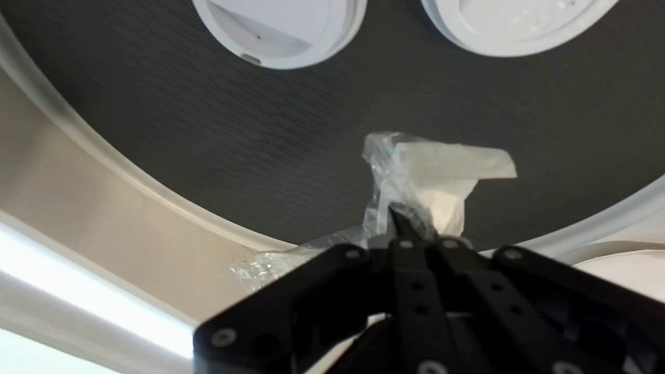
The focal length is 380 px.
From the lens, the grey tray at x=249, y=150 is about 29 centimetres away.
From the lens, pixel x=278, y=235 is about 37 centimetres away.
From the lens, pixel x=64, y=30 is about 24 centimetres away.
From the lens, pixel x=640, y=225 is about 29 centimetres away.
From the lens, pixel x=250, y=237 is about 37 centimetres away.
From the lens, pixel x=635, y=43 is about 19 centimetres away.
